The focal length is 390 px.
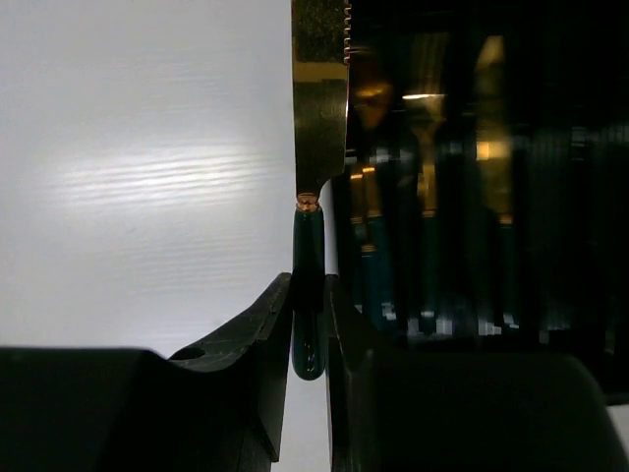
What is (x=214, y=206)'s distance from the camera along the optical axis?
25.7 centimetres

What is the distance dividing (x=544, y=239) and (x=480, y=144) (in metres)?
0.08

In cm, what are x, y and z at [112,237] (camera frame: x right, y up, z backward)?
(-14.3, -0.3, -26.0)

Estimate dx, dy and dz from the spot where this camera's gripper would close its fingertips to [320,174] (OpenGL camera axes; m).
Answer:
(0.005, 0.038, 0.025)

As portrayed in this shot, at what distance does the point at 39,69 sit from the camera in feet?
0.78

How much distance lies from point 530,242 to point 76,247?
305 millimetres

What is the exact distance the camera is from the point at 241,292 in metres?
0.27

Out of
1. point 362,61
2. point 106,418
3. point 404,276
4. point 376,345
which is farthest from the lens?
point 404,276

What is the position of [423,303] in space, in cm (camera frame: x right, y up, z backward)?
(6.6, -4.6, -25.5)

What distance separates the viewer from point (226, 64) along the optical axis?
0.786 feet

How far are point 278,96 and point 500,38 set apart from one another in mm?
140

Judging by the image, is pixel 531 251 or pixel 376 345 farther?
pixel 531 251

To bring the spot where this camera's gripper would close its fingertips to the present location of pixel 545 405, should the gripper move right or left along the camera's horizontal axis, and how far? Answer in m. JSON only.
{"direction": "right", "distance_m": 0.024}

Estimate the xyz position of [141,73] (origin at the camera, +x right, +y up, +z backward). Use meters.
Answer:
(-0.114, 0.100, -0.240)

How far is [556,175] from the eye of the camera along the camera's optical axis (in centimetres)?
24.6

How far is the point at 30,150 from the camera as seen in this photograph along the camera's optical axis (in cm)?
24.8

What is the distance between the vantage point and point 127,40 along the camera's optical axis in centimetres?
23.6

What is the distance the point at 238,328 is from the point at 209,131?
0.615 feet

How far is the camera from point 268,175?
0.831ft

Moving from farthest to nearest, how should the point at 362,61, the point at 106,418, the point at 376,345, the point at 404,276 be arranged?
the point at 404,276, the point at 362,61, the point at 376,345, the point at 106,418

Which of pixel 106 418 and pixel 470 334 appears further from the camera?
pixel 470 334

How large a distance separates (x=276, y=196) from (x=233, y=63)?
8.7 centimetres

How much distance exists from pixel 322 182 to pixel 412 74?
0.14m

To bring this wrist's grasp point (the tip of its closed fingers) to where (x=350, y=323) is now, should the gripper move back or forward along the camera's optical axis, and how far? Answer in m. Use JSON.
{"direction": "back", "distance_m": 0.054}

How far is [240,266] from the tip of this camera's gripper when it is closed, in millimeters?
127

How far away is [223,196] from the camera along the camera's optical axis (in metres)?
0.26
